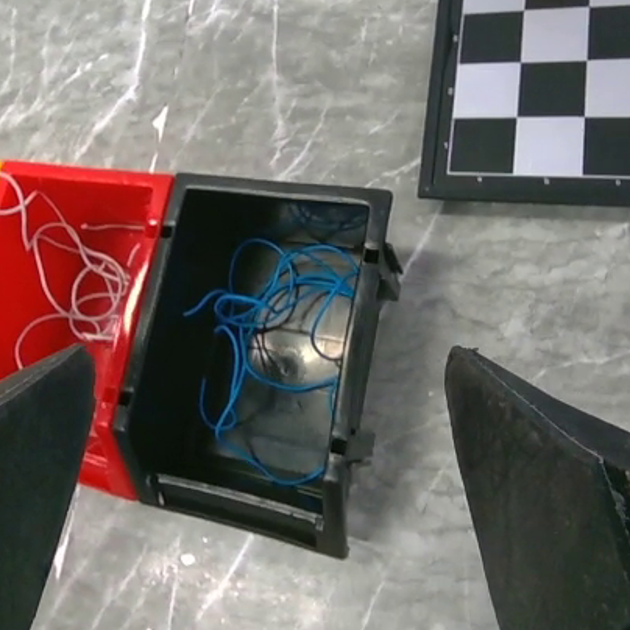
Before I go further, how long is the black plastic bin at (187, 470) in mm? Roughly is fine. 181 mm
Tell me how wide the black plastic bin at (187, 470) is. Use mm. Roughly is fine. 119 mm
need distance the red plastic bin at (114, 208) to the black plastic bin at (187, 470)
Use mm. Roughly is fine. 166 mm
